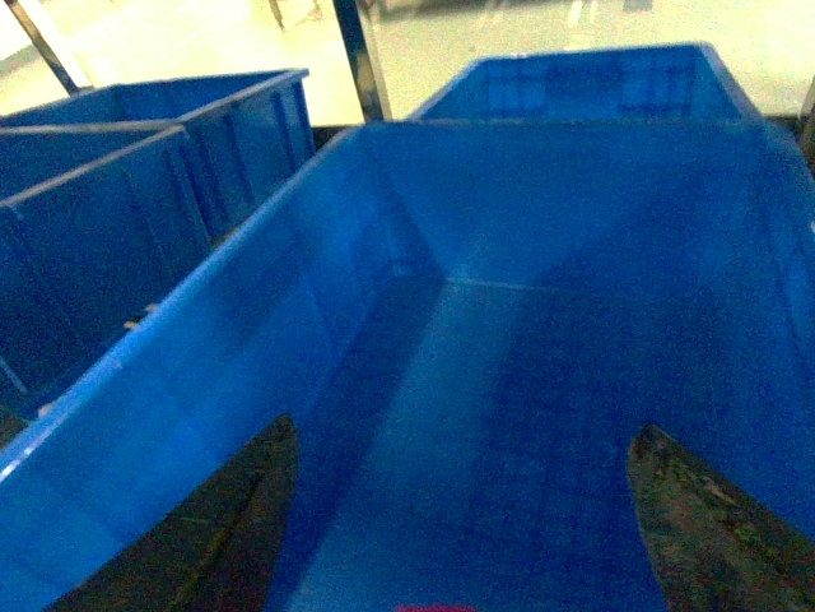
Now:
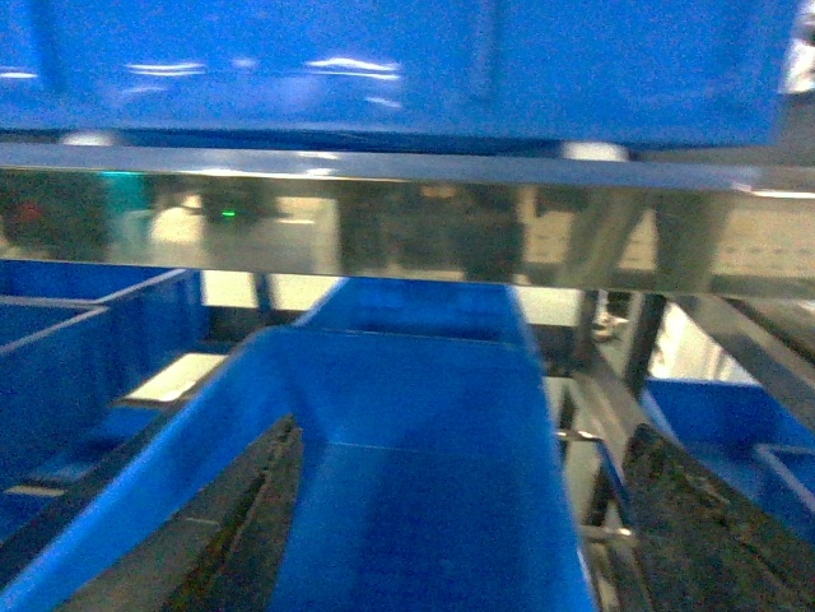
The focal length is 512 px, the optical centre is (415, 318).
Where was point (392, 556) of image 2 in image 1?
[531, 431]
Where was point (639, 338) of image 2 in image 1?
out of view
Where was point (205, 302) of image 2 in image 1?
[310, 122]
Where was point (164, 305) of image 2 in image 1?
[260, 124]
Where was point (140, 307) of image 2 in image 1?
[230, 127]
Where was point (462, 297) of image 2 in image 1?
[631, 83]
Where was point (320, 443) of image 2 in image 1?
[437, 280]
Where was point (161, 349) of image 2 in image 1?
[264, 179]
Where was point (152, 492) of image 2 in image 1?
[189, 349]
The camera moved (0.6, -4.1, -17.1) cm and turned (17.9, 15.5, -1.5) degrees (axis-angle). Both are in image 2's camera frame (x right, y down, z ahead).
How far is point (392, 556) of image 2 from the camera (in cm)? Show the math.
In image 1: (531, 431)
Lens distortion: small
Corrected for the turn = (531, 431) rotated by (-17.9, -15.5, 1.5) degrees = (390, 615)
Shift in y = 615 - 556 = 59 px
Pixels from centre = 615 - 318 = 297 px
Depth = (focal length * move down - pixels from centre * move ahead) / shift = (512 * (-4.1) - 297 * (-17.1)) / 59 = (-2099.2 - (-5078.7)) / 59 = 2979.5 / 59 = 50.5 cm
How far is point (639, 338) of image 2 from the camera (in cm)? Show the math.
In image 1: out of view, so can't triangulate
Depth by eye ~ 95.3 cm
